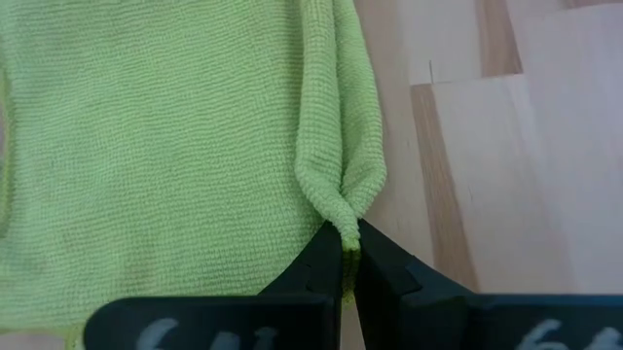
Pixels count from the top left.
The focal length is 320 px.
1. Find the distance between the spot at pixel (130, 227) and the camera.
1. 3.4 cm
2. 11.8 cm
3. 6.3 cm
2
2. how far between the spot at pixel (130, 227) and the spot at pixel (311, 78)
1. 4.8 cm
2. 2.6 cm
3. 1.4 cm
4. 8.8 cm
4
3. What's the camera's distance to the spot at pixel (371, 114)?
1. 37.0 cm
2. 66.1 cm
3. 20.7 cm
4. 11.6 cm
4
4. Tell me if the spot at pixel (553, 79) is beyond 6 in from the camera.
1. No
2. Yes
1
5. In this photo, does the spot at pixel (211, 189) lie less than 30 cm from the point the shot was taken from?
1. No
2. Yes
2
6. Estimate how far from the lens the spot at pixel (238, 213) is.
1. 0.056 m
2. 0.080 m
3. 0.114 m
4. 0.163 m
3
